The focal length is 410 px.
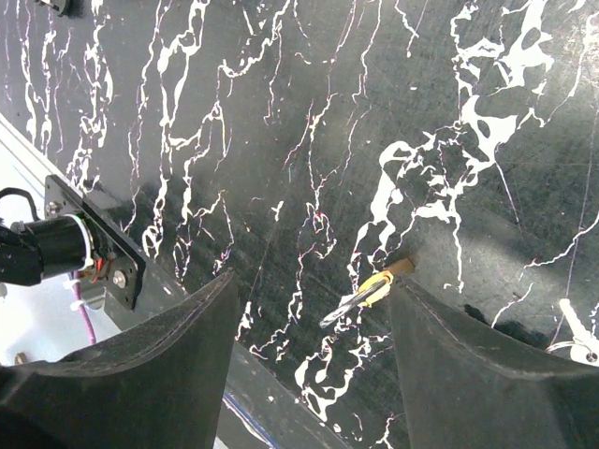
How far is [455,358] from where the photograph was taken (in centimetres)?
7.5

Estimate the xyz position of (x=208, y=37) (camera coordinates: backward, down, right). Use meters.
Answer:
(-0.298, -0.136, -0.066)

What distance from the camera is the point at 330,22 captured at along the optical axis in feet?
0.772

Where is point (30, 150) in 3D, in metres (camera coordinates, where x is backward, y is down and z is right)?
(-0.529, -0.095, -0.342)

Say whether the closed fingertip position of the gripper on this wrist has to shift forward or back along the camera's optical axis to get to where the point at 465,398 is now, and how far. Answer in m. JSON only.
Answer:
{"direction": "back", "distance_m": 0.079}

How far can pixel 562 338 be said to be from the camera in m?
0.194

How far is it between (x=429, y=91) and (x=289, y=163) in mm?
104

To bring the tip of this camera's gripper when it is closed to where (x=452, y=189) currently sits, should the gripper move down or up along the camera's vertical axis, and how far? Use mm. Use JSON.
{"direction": "up", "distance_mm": 38}

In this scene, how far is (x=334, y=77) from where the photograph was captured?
242 mm

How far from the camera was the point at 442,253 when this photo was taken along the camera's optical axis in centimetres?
22.3

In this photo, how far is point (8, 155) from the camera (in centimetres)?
57.9

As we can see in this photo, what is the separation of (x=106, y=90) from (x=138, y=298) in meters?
0.215

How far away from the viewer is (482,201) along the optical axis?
204 mm

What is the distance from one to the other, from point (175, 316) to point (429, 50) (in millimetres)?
181

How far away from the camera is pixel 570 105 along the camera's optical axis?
17.3 cm

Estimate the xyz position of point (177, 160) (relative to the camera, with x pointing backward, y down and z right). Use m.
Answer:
(-0.350, -0.054, -0.103)

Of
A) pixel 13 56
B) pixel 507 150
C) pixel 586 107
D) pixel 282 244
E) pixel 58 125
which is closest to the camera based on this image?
pixel 586 107

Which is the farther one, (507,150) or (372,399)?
(372,399)

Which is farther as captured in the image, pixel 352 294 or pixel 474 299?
pixel 352 294

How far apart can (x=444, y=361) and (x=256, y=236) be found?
237mm

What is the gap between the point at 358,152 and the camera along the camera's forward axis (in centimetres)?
24.2

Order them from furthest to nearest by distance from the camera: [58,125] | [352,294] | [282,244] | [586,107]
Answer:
[58,125]
[282,244]
[352,294]
[586,107]

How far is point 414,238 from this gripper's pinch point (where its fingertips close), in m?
0.107

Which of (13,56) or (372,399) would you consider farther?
(13,56)

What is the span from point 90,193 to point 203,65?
23.4 cm

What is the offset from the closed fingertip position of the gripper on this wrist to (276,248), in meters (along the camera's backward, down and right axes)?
(-0.151, -0.002, -0.016)

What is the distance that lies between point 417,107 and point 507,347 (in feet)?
0.538
